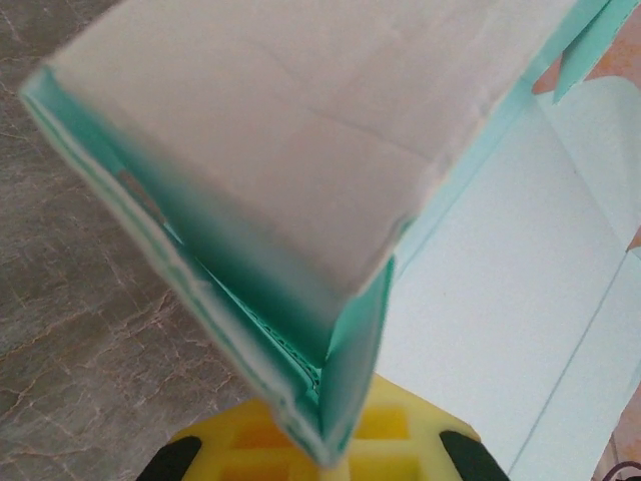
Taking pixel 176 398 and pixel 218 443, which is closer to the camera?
pixel 218 443

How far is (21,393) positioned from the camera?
0.518ft

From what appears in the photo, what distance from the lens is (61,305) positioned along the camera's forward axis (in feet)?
0.558

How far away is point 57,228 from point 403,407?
6.58 inches

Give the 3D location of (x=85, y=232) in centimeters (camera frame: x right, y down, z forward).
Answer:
(-10.5, -0.4, 17.9)

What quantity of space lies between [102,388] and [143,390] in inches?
0.73

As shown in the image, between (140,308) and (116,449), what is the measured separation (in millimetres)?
64

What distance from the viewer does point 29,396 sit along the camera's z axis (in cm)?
15.9

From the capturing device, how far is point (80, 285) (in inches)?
6.90

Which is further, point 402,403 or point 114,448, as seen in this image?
point 114,448

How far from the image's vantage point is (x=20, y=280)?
161 millimetres

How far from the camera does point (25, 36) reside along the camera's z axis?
0.171 metres

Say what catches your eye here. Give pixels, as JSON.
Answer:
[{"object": "box", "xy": [301, 150]}]

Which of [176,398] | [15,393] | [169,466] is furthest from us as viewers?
[176,398]

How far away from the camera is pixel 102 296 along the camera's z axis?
181 mm

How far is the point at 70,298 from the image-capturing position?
0.173 metres

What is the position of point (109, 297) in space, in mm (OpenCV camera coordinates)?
(-96, 26, 183)

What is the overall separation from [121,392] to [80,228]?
0.255ft
